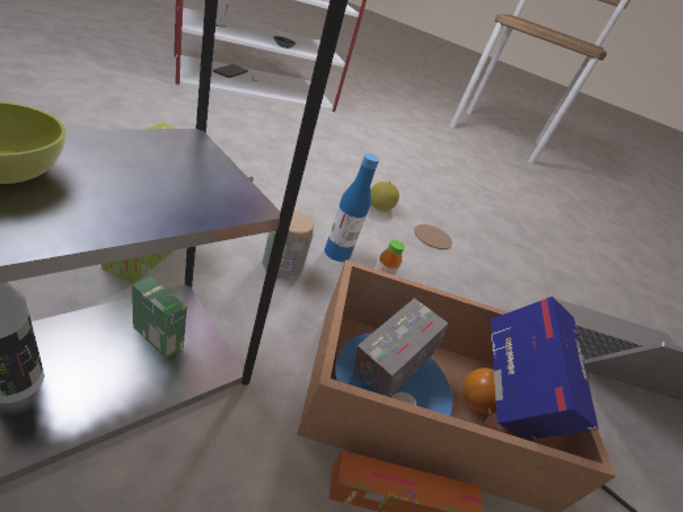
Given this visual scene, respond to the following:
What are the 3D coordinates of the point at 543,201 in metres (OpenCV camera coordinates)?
(0.723, -0.194, 1.542)

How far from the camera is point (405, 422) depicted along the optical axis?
507 mm

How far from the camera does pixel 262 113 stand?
4.717 ft

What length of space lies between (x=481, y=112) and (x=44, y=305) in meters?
2.321

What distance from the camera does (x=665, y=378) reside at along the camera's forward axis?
78.5 cm

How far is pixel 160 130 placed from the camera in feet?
1.645

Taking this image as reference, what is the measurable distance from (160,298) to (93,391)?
13.9 centimetres

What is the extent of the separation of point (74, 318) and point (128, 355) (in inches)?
4.03

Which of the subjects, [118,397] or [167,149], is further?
[118,397]

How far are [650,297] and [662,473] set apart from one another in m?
0.638

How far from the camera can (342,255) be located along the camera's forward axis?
886 millimetres

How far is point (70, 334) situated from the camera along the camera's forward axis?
555 millimetres

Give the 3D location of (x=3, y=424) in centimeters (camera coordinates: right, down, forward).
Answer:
(-38.1, 19.0, 44.3)

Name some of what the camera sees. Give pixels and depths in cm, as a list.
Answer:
- coaster (432, 236): 109.2 cm
- box (398, 347): 60.4 cm

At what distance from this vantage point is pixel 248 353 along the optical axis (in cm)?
55.3

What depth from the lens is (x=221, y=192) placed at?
17.04 inches
